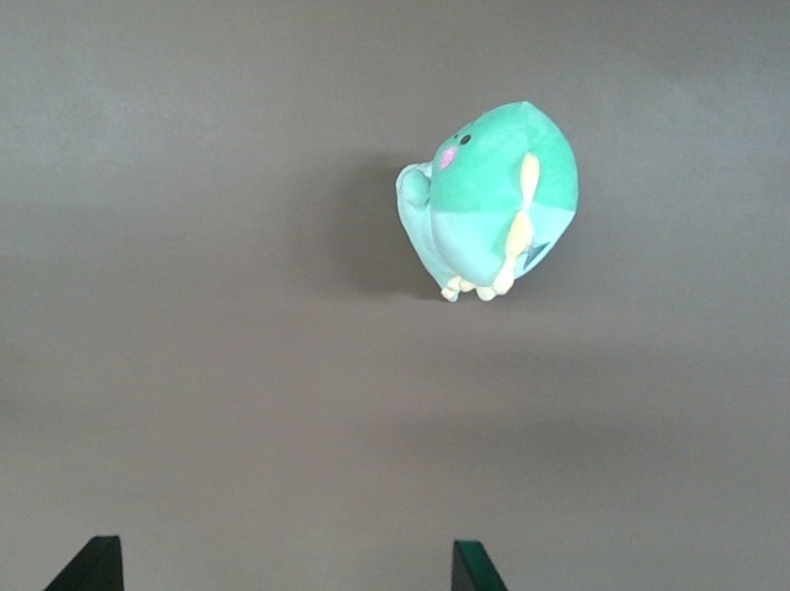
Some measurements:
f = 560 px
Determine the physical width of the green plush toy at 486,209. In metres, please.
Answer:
0.108 m
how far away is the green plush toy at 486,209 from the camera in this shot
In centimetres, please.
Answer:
37.9 cm
